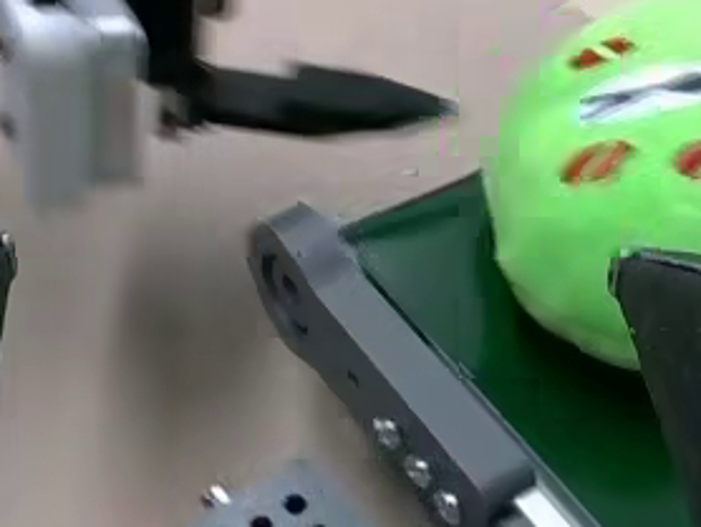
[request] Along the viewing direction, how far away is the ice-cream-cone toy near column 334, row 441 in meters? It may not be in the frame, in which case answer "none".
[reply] none
[request] distance from the point at column 356, row 351 to the point at column 180, row 523 in meters?
[reply] 0.078 m
[request] How far away does the toy near column 684, row 167 sit from the point where this was shot in meters? It may not be in the frame, in which case answer "none".
[reply] 0.225 m
